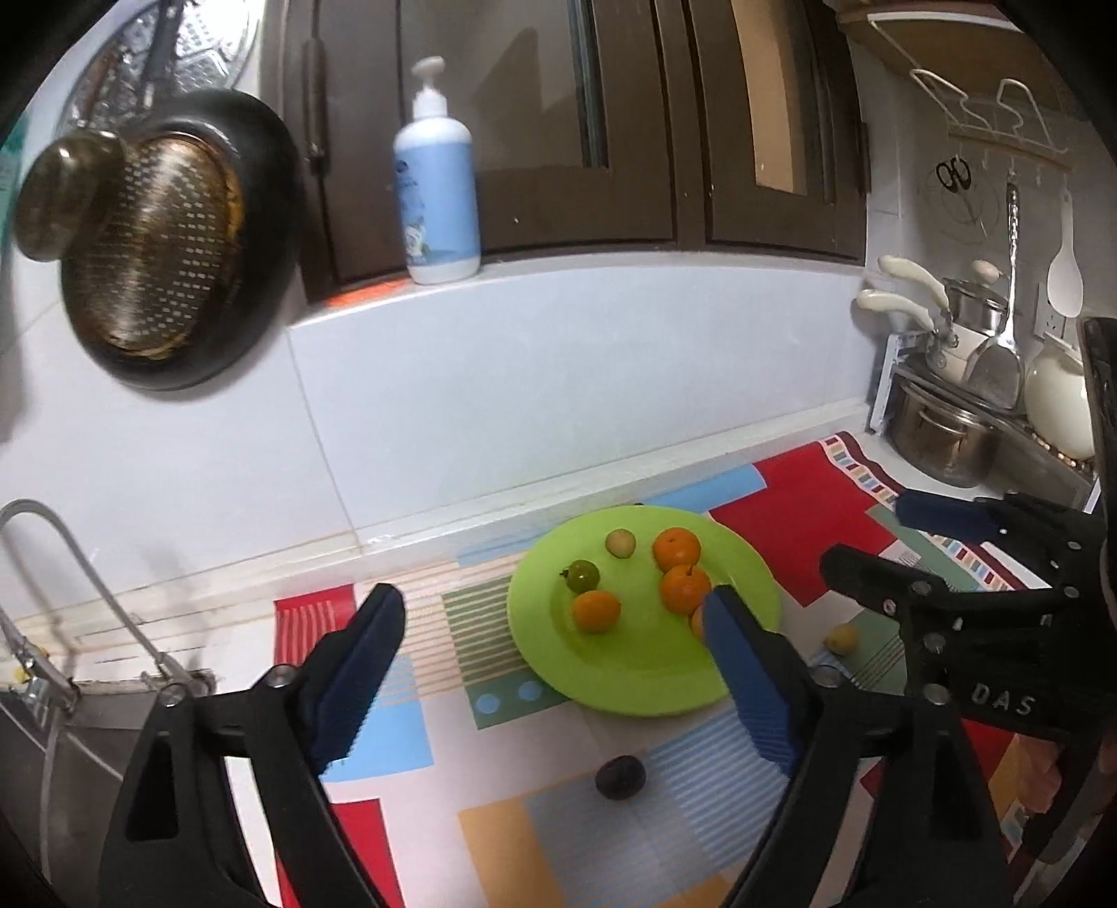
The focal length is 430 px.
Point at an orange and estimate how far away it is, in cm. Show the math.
Position in the image: (676, 547)
Edges: (652, 554), (699, 542)
Apparent span = √((699 - 652)² + (554 - 542)²) = 49 px
Actual span ≈ 4.1 cm
Depth = focal length · actual span / apparent span = 430 · 4.1 / 49 = 36.0 cm
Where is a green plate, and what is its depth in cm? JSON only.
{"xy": [649, 666], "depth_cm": 27.9}
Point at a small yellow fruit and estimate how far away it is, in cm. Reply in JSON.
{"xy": [843, 638], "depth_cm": 25.2}
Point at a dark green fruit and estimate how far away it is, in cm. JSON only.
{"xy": [583, 575], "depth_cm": 33.6}
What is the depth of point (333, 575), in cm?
34.3
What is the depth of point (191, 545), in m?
0.289
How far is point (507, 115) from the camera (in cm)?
28.7
